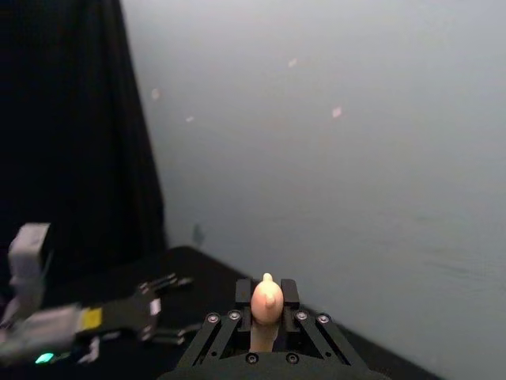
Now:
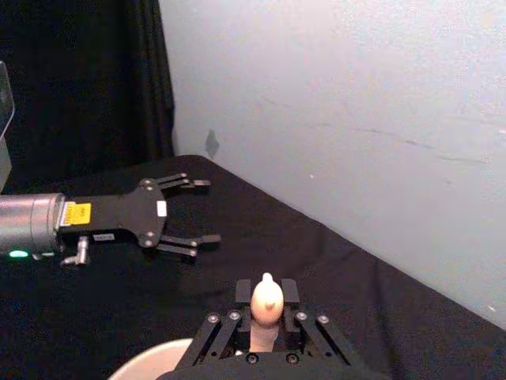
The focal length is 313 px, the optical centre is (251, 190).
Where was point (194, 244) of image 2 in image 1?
[180, 334]
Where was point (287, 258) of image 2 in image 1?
hidden
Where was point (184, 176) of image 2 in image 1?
[172, 276]
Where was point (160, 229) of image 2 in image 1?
[154, 324]
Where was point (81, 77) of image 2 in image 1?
[84, 190]
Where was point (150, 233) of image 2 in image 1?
[147, 329]
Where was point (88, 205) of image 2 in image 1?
[99, 311]
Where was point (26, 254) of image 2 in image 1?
[50, 357]
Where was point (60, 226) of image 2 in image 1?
[78, 331]
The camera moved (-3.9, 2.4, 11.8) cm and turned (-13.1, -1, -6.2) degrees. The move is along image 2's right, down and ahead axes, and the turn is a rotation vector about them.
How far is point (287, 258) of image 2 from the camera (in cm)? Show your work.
Match in image 1: hidden, so can't triangulate
Estimated depth ≈ 44.9 cm
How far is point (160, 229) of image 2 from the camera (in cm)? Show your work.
Match in image 1: (154, 324)
Lens distortion: small
Corrected for the turn = (154, 324) rotated by (13.1, 1, 6.2) degrees = (157, 235)
Parallax in y = 235 - 229 = 6 px, too small to triangulate
Estimated depth ≈ 29.5 cm
